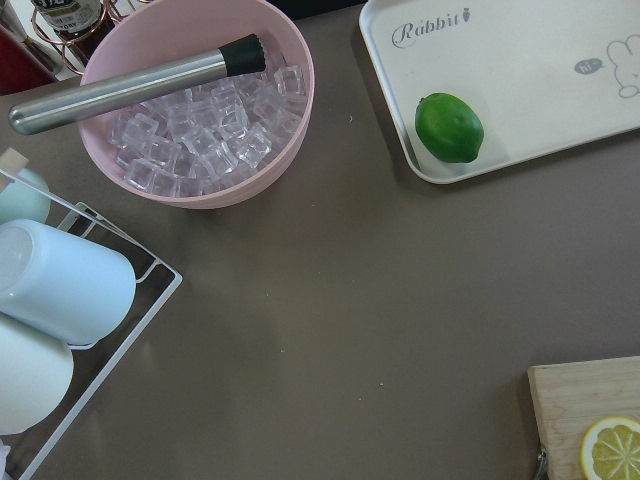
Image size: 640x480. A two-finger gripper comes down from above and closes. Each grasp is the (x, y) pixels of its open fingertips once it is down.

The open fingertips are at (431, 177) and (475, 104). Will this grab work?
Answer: Yes

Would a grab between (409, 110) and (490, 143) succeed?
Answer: Yes

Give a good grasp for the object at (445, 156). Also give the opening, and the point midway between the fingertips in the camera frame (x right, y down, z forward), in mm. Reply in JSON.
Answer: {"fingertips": [[400, 118], [492, 152]], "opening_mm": 89, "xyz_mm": [115, -99, 428]}

